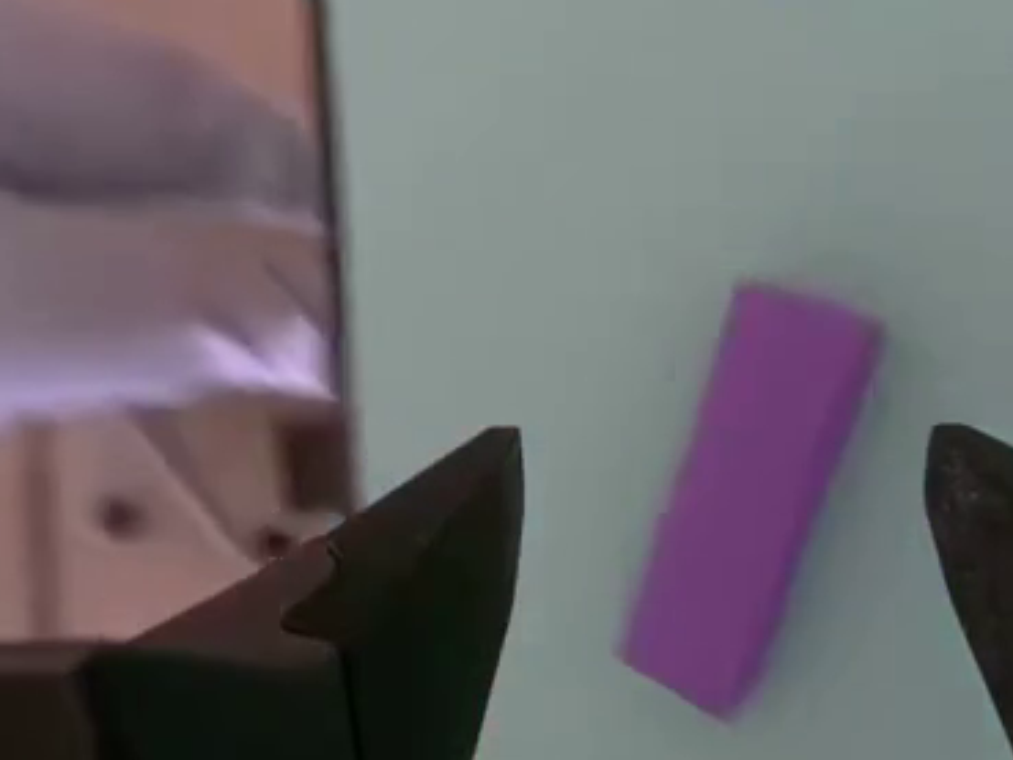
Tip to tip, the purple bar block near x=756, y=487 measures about 8 centimetres.
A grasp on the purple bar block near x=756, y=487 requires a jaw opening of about 3 centimetres.
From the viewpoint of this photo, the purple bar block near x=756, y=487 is 16 centimetres away.
